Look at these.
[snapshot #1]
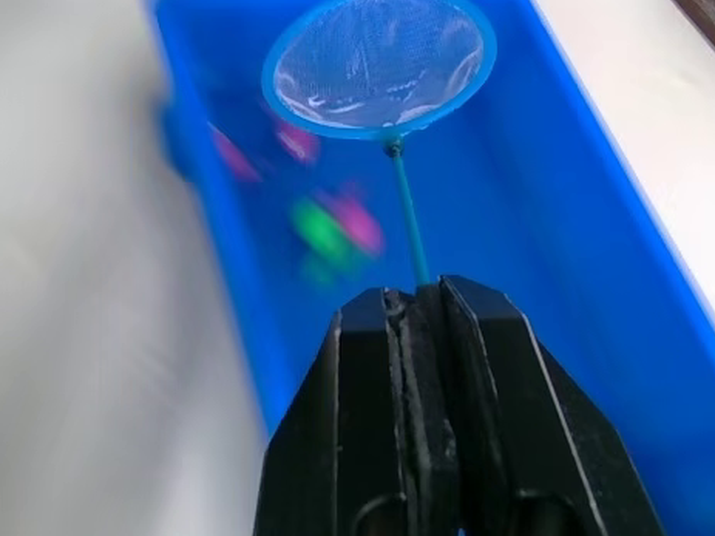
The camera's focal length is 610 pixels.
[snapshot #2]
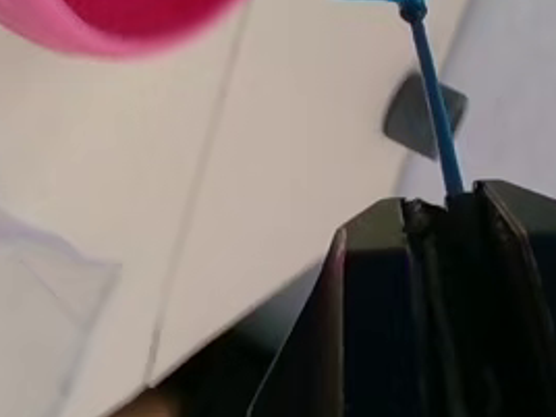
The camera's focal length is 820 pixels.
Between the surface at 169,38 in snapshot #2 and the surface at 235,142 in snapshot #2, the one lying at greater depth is the surface at 235,142 in snapshot #2.
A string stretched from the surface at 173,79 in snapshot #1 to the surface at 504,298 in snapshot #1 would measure 20 cm.
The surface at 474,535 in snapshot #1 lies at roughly 6 cm from the camera.
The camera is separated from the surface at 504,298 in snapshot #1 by 8 cm.
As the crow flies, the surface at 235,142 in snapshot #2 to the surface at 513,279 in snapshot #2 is 36 cm.
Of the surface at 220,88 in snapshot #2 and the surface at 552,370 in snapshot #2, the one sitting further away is the surface at 220,88 in snapshot #2.
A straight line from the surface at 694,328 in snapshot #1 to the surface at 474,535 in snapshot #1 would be 22 cm long.
